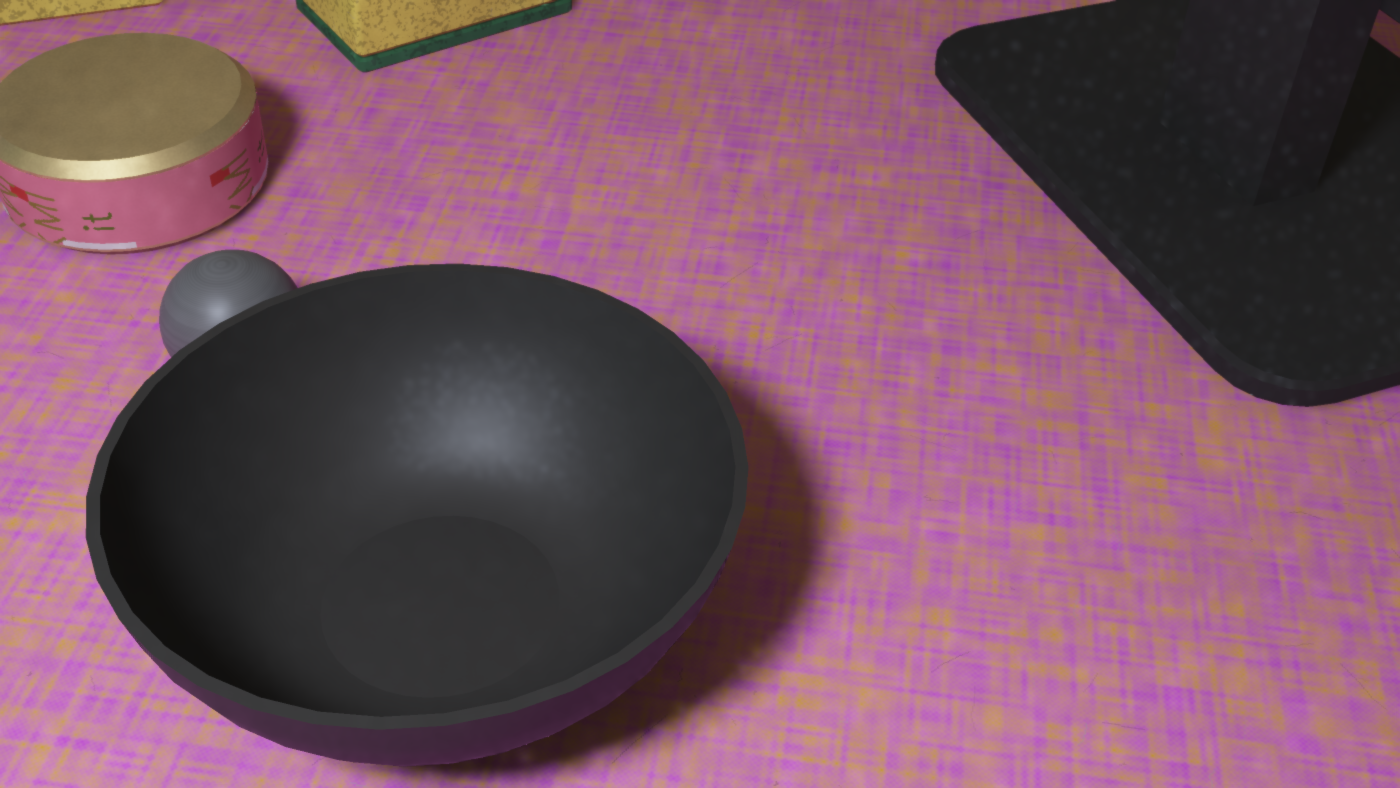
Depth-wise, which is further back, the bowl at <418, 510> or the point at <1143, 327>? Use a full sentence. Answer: Measured from the camera, the farther of the bowl at <418, 510> and the point at <1143, 327> is the point at <1143, 327>.
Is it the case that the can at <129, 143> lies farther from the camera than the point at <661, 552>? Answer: yes
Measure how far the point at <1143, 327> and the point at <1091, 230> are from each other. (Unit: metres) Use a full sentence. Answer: distance from the point at <1143, 327> to the point at <1091, 230> is roughly 0.044 m
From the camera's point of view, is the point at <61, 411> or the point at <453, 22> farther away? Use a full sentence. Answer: Of the point at <453, 22> and the point at <61, 411>, the camera is farther from the point at <453, 22>.
